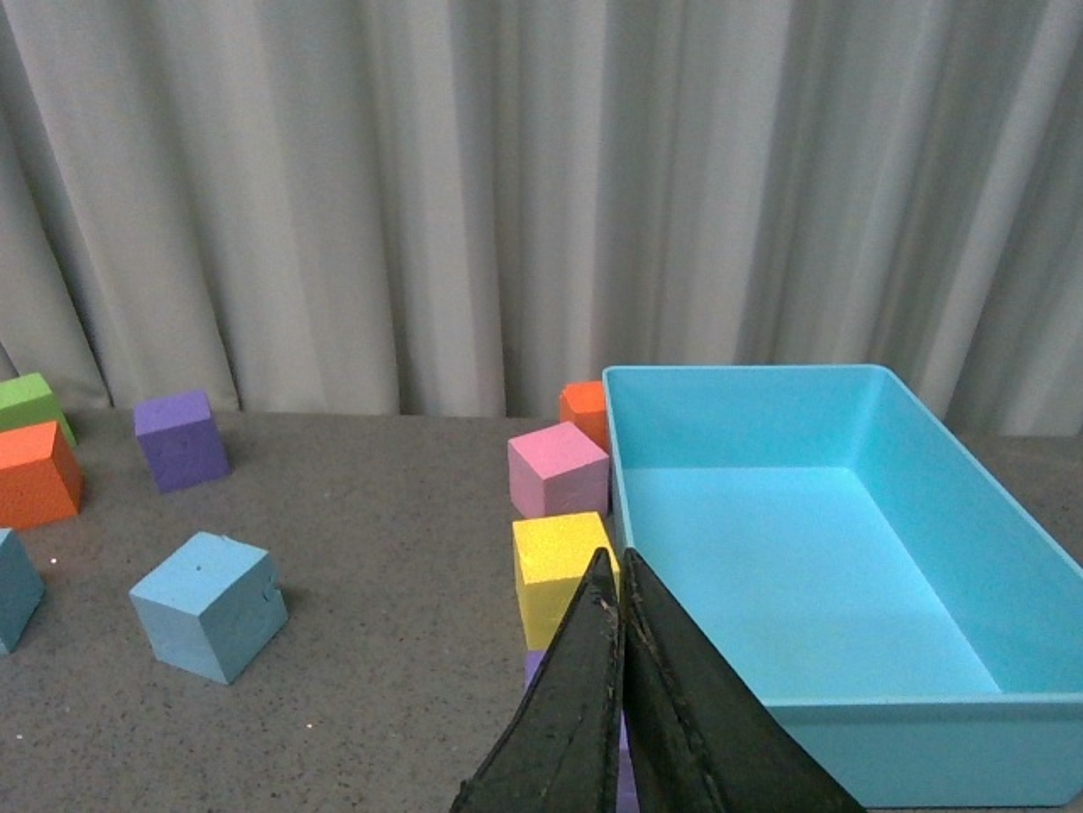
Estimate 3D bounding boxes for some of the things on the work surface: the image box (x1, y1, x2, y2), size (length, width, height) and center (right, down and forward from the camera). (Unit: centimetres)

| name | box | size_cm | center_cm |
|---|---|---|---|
| light blue cube | [130, 532, 288, 684] | [6.0, 6.0, 6.4] | [-20.8, 13.3, 42.9] |

